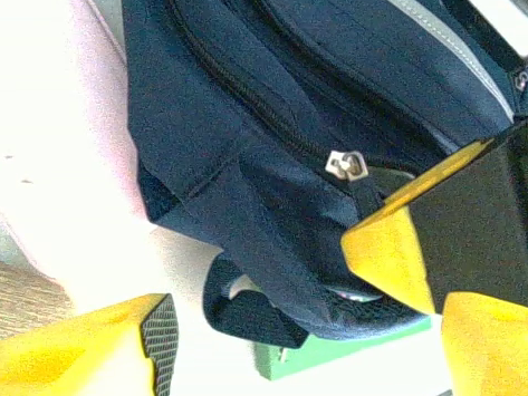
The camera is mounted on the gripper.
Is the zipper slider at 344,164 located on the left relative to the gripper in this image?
no
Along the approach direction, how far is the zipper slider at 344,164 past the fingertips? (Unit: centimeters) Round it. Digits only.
9
